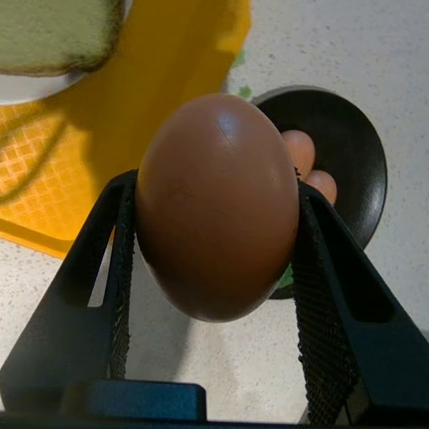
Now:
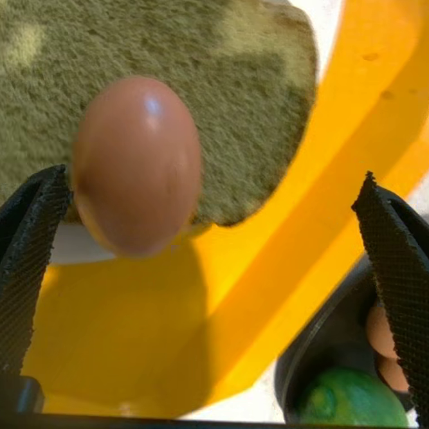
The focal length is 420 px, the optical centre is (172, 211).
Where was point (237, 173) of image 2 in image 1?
[78, 35]
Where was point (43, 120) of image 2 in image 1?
out of view
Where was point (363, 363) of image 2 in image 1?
hidden
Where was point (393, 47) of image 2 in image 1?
out of view
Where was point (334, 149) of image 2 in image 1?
[178, 38]
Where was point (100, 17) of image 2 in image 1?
out of view
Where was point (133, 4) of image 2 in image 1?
out of view
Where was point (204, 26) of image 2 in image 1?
out of view
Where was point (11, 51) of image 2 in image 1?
out of view
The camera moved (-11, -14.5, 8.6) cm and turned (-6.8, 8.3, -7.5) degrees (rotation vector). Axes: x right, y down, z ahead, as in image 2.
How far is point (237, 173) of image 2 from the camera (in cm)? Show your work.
Same point in image 1: (78, 35)
Lens distortion: small
Corrected for the turn = (78, 35) rotated by (6.8, -8.3, 7.5) degrees = (34, -53)
Parallax in y = -53 - 173 = -226 px
Pixels from centre = -53 - 211 = -264 px
Depth = (focal length * move down - pixels from centre * move ahead) / parallax = (420 * (-14.5) - (-264) * 8.6) / (-226) = (-6090 - (-2270.4)) / (-226) = -3819.6 / (-226) = 16.9 cm
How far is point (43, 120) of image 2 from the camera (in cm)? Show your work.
Same point in image 1: out of view, so can't triangulate
Depth: about 13.7 cm
